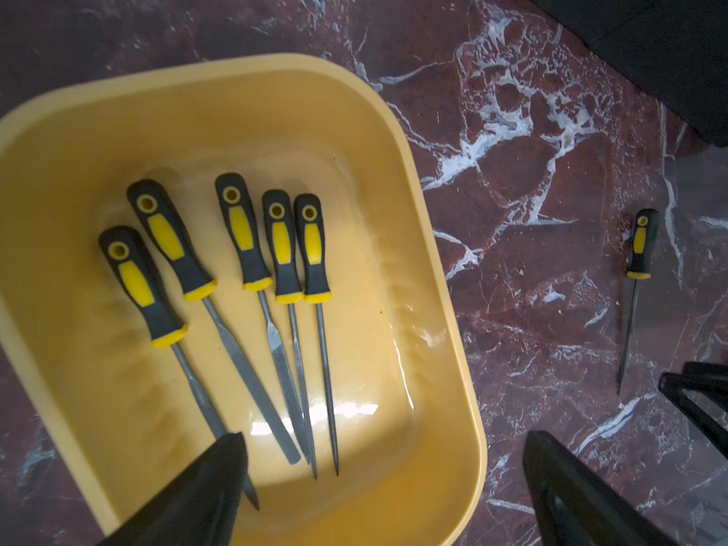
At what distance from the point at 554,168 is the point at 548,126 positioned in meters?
0.03

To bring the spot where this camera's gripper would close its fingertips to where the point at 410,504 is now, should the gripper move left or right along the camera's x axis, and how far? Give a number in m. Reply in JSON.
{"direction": "right", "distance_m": 0.023}

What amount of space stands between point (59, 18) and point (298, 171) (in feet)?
0.42

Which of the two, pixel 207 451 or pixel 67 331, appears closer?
pixel 207 451

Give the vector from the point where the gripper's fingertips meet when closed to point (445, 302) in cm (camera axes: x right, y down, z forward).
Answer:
(3.6, -3.6, 6.0)

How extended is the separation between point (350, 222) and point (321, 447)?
14.3 centimetres

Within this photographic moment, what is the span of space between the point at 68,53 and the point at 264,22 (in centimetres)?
9.8

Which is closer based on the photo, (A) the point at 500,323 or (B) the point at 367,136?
(B) the point at 367,136

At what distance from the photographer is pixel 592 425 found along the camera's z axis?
286mm

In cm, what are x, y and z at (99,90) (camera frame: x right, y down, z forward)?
(-9.1, -5.9, 11.2)

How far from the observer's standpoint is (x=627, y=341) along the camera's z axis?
0.943 feet

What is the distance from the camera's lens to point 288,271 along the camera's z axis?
18.2cm

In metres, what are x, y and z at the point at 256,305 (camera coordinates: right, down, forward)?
(-0.065, 0.018, 0.191)

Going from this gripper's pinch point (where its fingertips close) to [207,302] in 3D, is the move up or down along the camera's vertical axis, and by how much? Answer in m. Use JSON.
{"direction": "up", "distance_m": 0.034}

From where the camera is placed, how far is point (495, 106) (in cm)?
22.9

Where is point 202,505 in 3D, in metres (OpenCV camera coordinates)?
(-0.039, 0.053, 0.077)

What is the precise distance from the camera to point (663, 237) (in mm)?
295

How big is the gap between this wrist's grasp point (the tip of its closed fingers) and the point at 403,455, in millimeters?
143

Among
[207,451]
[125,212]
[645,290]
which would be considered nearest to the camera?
[207,451]

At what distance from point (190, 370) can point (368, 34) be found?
22.3 cm

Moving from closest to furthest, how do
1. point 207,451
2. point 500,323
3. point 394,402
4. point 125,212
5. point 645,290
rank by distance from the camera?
point 207,451 < point 125,212 < point 394,402 < point 500,323 < point 645,290

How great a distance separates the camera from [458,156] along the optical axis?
22.4 cm

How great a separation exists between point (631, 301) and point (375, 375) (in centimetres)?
27.2

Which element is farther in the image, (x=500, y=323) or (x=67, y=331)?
(x=500, y=323)

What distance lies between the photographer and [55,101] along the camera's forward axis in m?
0.11

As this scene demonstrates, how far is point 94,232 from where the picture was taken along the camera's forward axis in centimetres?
16.2

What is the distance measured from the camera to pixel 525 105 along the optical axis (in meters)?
0.24
